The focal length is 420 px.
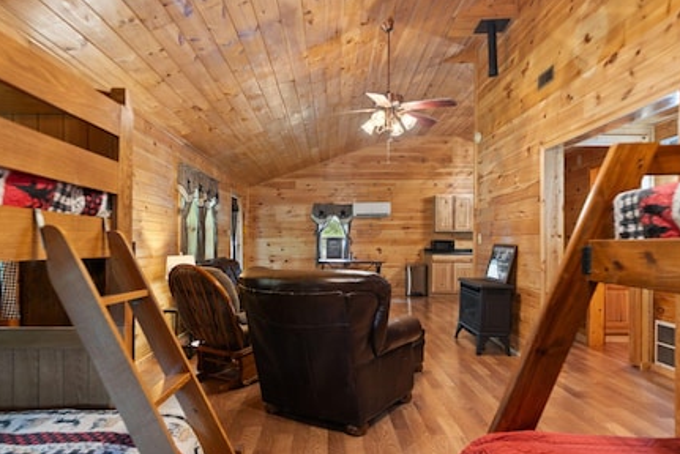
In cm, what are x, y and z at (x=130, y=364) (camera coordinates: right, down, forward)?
(-52, 35, 104)

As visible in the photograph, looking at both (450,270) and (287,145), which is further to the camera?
(450,270)

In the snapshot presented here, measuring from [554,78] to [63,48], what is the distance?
3474 mm

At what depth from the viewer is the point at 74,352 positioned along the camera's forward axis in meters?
1.48

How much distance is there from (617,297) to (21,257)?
18.2 ft

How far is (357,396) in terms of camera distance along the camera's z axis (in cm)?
244

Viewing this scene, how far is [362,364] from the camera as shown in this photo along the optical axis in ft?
8.01

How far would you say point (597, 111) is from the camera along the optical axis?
113 inches

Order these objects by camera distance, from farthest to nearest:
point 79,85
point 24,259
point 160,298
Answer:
point 160,298 > point 79,85 > point 24,259

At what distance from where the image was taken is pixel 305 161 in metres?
8.49

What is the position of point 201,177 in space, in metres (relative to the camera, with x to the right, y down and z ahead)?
(-1.84, -0.65, 5.61)

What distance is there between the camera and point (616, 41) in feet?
8.90

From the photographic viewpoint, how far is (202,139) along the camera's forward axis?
509 cm

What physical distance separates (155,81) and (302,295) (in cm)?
213

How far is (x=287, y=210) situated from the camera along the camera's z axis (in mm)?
9101

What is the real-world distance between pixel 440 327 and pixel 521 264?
6.52 ft

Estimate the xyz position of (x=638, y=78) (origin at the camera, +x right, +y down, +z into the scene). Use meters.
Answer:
(1.77, -0.88, 2.50)

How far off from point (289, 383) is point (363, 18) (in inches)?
117

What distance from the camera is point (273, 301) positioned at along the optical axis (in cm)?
248

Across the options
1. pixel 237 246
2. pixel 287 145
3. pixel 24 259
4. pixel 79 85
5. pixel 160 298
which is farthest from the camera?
pixel 237 246

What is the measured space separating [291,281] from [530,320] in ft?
8.07

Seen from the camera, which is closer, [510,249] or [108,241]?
[108,241]

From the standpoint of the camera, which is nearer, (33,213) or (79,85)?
(33,213)
